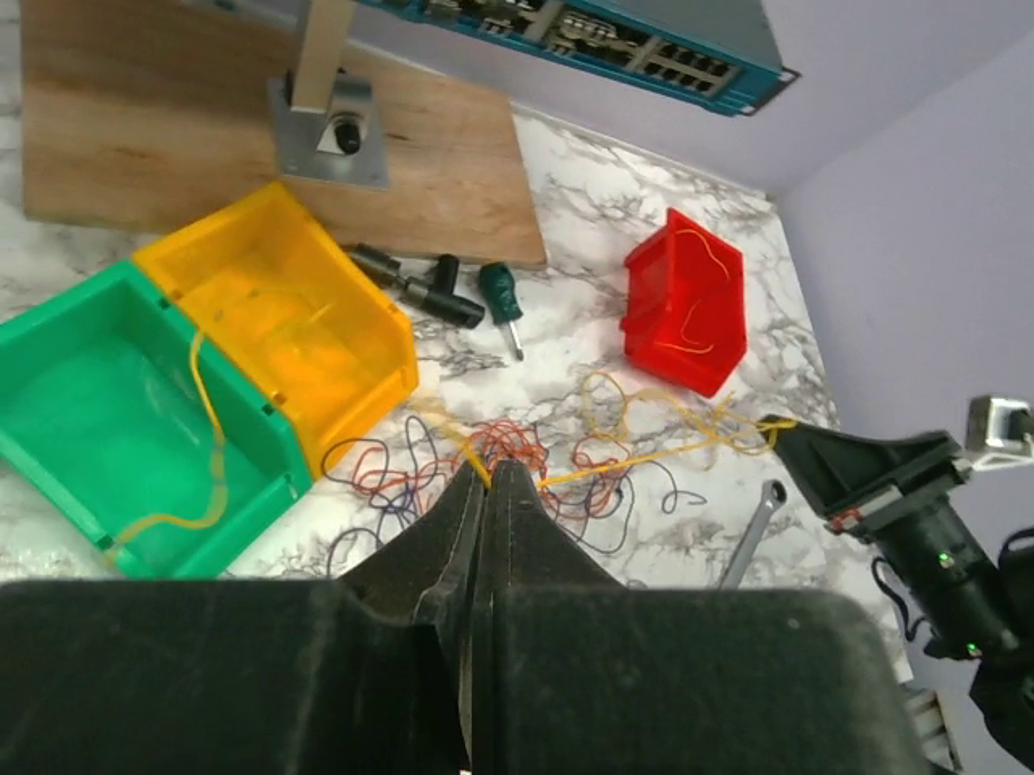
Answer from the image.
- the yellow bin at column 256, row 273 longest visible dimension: 181 mm
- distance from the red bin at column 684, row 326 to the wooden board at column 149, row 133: 576 mm
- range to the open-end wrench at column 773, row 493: 754 mm
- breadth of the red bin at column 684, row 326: 159 mm
